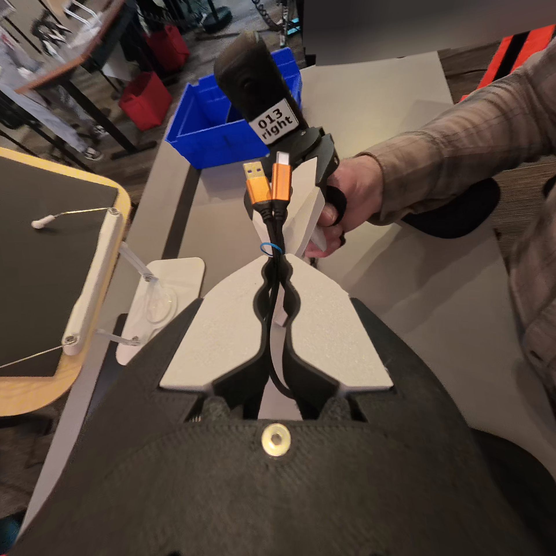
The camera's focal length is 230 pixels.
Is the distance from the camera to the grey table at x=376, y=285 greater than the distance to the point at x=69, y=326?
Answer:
yes
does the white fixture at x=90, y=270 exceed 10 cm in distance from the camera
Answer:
yes
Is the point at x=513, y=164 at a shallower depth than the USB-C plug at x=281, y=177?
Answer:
no
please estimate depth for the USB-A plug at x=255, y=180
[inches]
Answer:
5.3
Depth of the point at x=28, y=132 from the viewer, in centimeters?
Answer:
360.4
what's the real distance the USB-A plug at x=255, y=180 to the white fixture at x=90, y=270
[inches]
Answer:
11.6
